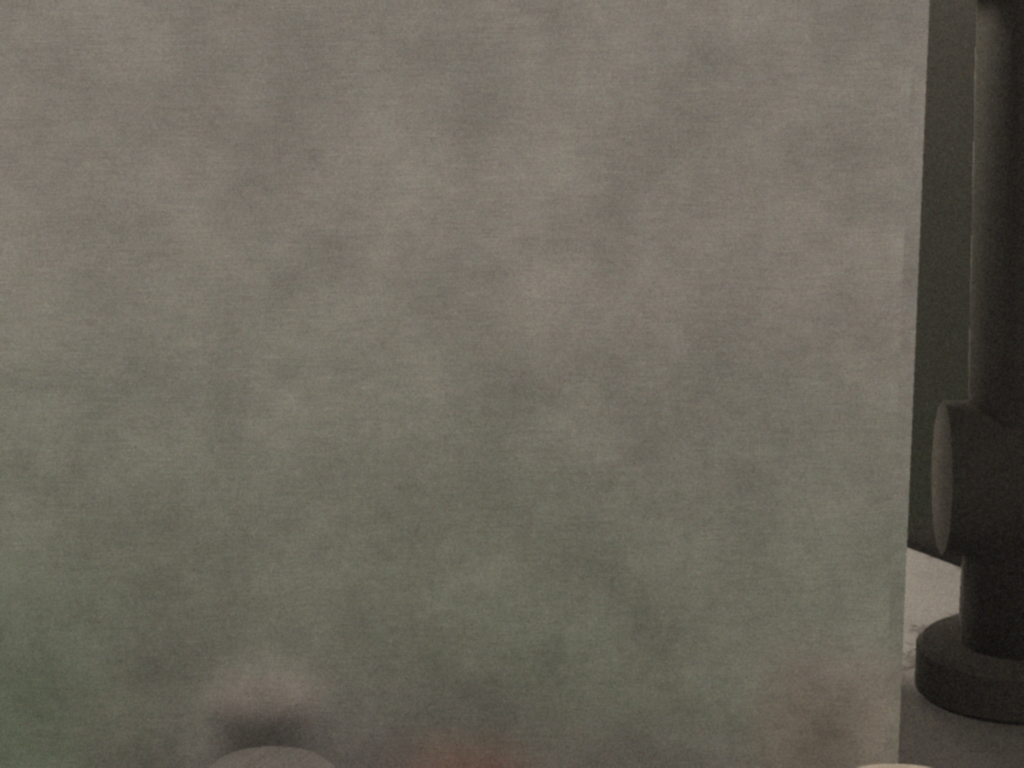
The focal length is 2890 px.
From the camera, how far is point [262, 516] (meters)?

1.44 metres

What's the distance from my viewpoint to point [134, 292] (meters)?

1.41 metres

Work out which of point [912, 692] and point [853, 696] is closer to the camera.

point [853, 696]

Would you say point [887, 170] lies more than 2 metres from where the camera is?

no

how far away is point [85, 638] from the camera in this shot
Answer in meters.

1.45 metres

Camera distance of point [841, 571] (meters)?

1.49 metres

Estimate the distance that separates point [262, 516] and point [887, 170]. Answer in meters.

0.36 metres

